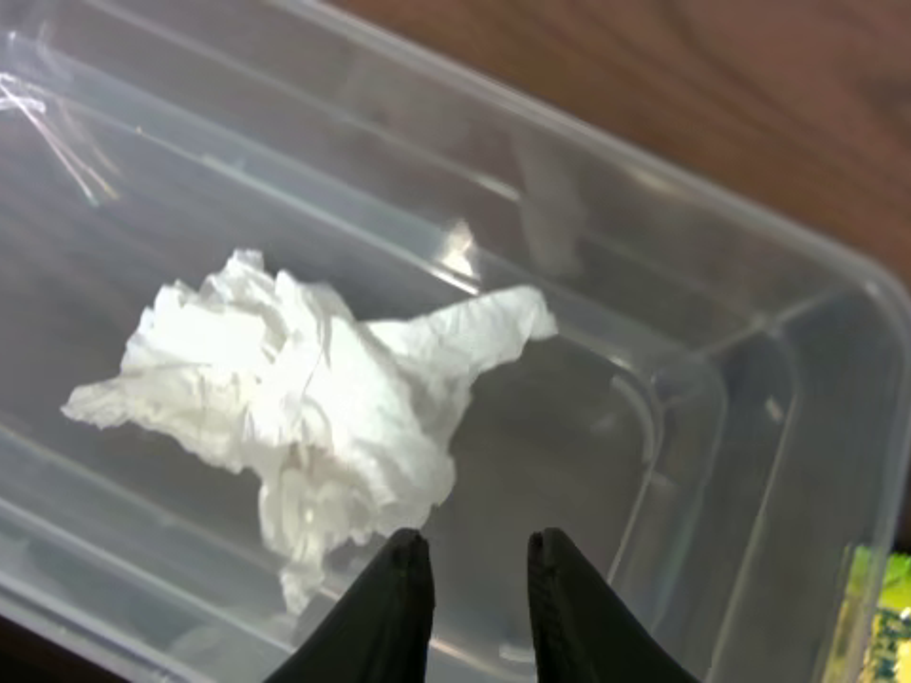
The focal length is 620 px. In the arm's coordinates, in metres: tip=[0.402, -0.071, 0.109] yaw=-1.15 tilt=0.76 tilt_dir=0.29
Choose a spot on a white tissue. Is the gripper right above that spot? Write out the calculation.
White tissue: at (302, 395)
Where the gripper would land: (425, 543)
Gap right in the picture ≈ -0.038 m
Gap up in the picture ≈ 0.040 m
Picture right, in the arm's axes = (cos(yaw), sin(yaw)) = (cos(-1.15), sin(-1.15)) = (0.408, -0.913)
Picture up, in the arm's axes = (-sin(yaw), cos(yaw)) = (0.913, 0.408)
Move = gap right × picture right + gap up × picture up = -0.038 × (0.408, -0.913) + 0.040 × (0.913, 0.408) = (0.021, 0.051) m
Target = tip + move = (0.402, -0.071) + (0.021, 0.051) = (0.423, -0.020) m
Distance to move = √(0.021² + 0.051²) = 0.055 m
Lined up (within 0.02 m)? 0.055 ≥ 0.02, so no
